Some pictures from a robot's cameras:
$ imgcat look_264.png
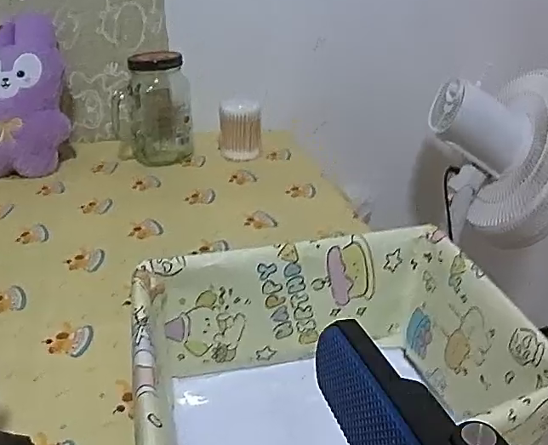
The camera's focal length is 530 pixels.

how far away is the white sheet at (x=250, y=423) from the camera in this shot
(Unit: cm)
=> 30.0
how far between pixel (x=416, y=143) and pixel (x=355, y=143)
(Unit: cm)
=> 12.8
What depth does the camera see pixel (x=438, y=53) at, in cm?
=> 85.6
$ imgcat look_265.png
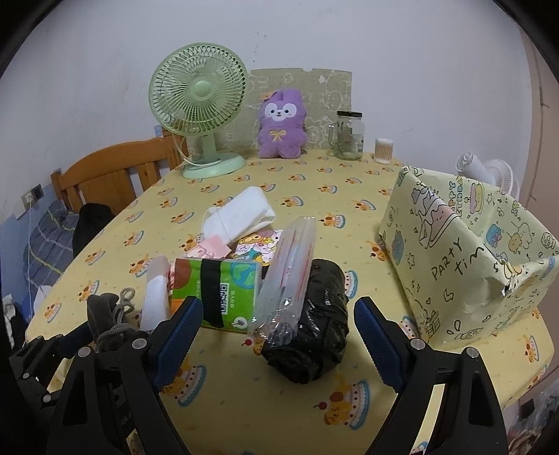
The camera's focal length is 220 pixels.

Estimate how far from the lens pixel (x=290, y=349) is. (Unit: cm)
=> 12.1
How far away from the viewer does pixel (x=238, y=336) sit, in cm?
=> 15.8
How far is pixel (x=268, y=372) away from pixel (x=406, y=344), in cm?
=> 10.1
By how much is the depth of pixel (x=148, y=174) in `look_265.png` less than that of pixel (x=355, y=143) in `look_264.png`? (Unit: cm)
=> 18.8
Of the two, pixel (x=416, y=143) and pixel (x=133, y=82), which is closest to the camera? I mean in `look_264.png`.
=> pixel (x=133, y=82)
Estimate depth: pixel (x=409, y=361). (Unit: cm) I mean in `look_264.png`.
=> 35.3
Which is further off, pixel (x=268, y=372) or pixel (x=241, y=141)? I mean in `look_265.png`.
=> pixel (x=241, y=141)
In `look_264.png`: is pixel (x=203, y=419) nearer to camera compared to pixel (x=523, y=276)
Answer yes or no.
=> yes
